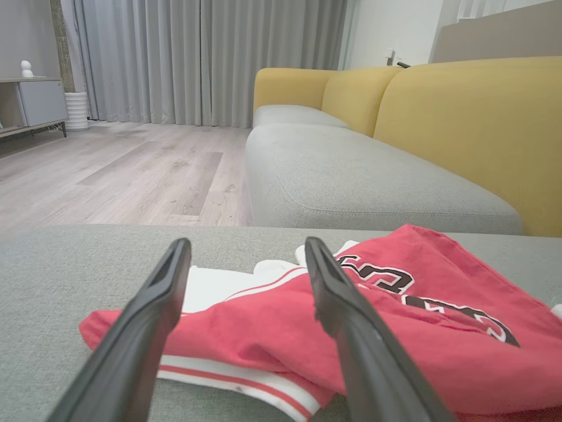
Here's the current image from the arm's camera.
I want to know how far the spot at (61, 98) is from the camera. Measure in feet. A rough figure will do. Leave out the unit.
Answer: 7
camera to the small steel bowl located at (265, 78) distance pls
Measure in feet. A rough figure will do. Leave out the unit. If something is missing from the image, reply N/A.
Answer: N/A
